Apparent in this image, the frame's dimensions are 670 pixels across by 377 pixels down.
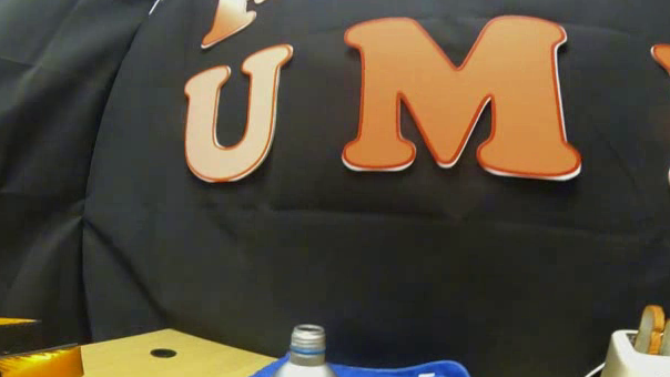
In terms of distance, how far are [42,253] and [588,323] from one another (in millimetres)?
1204

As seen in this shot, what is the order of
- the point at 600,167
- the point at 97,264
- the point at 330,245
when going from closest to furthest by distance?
the point at 600,167
the point at 330,245
the point at 97,264

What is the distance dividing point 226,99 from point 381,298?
572 millimetres

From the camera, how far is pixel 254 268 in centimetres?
66.0

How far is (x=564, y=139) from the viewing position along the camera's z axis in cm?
45.0

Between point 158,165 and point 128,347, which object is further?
point 158,165

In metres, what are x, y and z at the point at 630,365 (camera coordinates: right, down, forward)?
(0.310, 0.182, 0.228)

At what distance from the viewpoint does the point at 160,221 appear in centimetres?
77.4

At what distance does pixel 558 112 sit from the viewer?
459 millimetres

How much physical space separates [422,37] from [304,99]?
25.5 cm

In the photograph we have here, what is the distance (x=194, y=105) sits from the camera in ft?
2.575

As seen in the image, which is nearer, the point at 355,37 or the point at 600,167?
the point at 600,167

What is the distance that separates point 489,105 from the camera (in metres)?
0.512

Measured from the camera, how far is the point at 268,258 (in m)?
0.648

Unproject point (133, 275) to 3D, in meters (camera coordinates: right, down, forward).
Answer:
(-0.519, 0.223, 0.784)

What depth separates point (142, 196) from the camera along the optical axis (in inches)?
31.69

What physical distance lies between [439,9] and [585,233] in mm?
519

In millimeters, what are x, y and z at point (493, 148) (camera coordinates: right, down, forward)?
(233, -79, 499)

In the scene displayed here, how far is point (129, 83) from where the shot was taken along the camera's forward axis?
0.934 metres

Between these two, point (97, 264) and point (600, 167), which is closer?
point (600, 167)

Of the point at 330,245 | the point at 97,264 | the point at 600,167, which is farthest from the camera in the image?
the point at 97,264

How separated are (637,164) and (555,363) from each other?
386mm

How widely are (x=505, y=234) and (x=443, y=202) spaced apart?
0.360 ft
